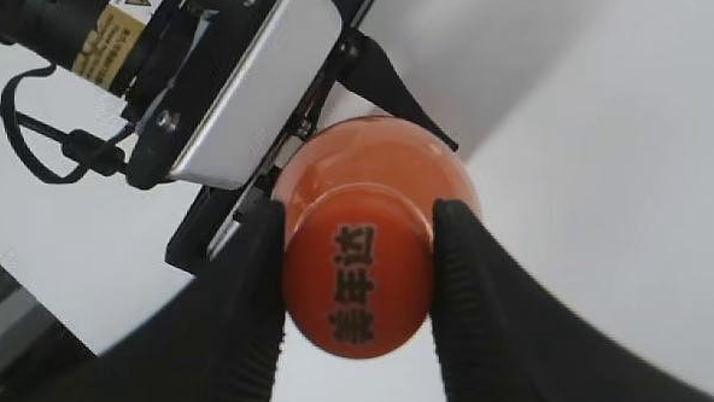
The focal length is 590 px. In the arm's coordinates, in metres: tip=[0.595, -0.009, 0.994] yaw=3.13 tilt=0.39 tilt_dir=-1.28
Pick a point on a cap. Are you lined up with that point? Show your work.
Cap: pixel (355, 279)
Where the gripper would land: (361, 248)
Gap right in the image ≈ 0.000 m
Gap up in the image ≈ -0.002 m
Image right, in the arm's axes = (cos(yaw), sin(yaw)) = (cos(3.13), sin(3.13)) = (-1.000, 0.012)
Image up, in the arm's axes = (-sin(yaw), cos(yaw)) = (-0.012, -1.000)
Move = gap right × image right + gap up × image up = 0.000 × (-1.000, 0.012) + (-0.002) × (-0.012, -1.000) = (0.000, 0.002) m
Target = tip + move = (0.595, -0.009) + (0.000, 0.002) = (0.595, -0.007) m
Distance to move = √(0.000² + 0.002²) = 0.002 m
Lined up (within 0.02 m)? 0.002 < 0.02, so yes
